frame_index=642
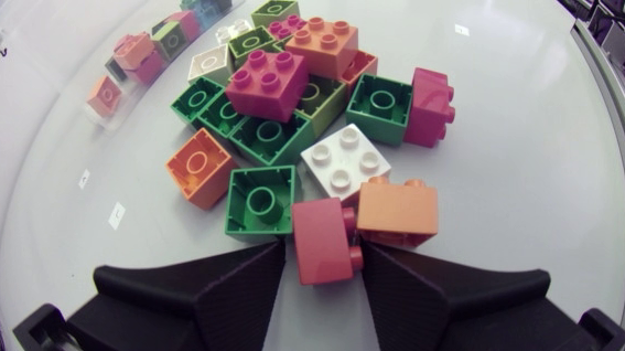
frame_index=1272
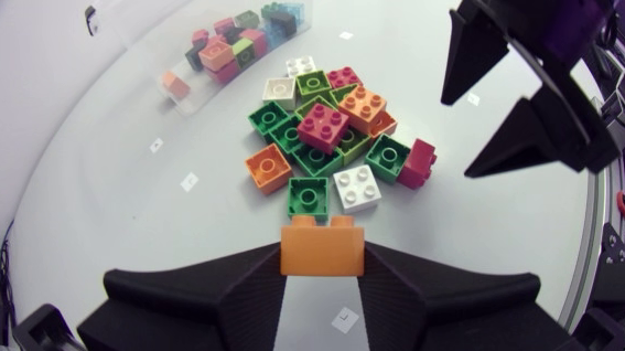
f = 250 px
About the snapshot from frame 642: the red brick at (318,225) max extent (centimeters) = 3.2
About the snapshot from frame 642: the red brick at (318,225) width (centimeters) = 2.1
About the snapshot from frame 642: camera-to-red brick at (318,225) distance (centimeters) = 9.8
